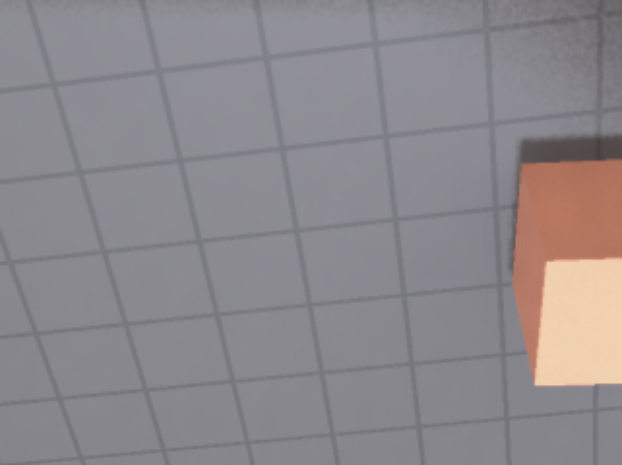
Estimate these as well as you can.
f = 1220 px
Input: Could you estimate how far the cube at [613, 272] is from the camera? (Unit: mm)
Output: 183 mm
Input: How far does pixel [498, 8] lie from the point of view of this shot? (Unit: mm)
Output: 185 mm
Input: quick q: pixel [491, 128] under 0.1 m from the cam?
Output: no
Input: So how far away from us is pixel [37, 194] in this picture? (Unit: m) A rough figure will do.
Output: 0.21 m
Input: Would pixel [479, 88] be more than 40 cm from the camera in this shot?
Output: no
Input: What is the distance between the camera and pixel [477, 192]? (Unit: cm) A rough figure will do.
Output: 21 cm
